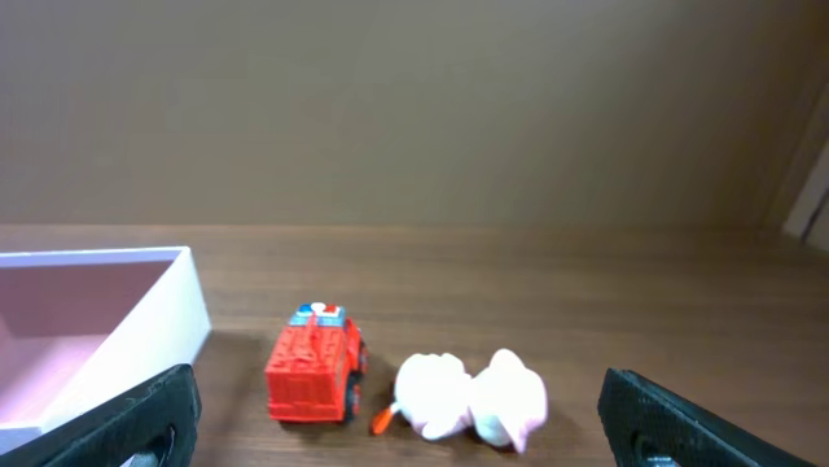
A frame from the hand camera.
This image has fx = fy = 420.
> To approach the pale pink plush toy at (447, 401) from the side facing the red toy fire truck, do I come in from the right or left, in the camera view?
Left
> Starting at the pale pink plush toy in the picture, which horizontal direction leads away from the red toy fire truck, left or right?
Right
